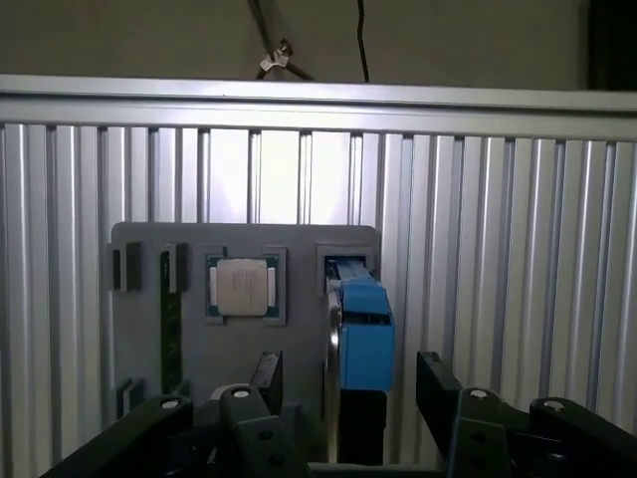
- depth to the point at 554,161 (centimetres): 30
- the point at 484,73 depth (from camera) (centimetres): 103
- further back: the point at 378,377 or the point at 540,98: point at 540,98
- the point at 88,18 → the point at 235,240 length (centimetres): 108
- lens-to-point at 235,240 distance (centimetres): 29
- distance between the point at 448,303 and the point at 484,73 (centimetres): 94
- depth to the point at 88,18 (centimetres): 102
- sensor-to-point at 448,303 distance (centimetres): 31
